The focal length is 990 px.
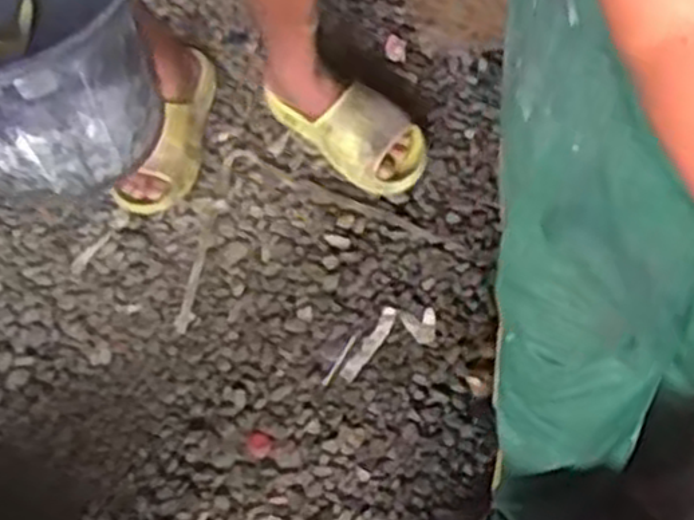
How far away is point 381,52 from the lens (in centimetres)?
148.1

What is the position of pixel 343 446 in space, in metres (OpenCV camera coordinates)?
(-0.002, 0.225, 1.181)

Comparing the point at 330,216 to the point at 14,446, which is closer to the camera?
the point at 14,446

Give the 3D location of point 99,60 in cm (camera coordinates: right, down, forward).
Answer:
(-21.9, -17.8, 94.6)

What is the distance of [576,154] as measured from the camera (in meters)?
0.594

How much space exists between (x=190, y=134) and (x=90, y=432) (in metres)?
0.420

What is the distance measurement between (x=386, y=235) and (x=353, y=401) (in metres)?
0.238

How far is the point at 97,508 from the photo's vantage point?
1165mm

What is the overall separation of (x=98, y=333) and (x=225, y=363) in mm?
168

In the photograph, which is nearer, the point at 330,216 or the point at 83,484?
the point at 83,484

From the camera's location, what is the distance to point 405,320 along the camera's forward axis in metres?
1.248

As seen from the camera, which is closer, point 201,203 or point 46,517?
point 46,517

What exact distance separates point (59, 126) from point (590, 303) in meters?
0.532

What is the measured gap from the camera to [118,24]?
0.953m

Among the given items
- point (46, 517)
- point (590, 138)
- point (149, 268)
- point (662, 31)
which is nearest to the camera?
point (662, 31)

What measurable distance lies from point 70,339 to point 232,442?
9.81 inches

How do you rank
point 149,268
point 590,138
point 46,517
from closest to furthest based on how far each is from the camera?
point 590,138
point 46,517
point 149,268

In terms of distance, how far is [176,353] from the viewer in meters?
1.261

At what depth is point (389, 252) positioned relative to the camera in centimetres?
130.4

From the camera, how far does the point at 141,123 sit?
1.050m

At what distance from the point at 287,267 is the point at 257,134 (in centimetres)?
24.2

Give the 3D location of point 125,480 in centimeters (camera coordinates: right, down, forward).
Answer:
(-25.6, 26.0, 118.5)

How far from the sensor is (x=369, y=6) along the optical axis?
150.5 cm
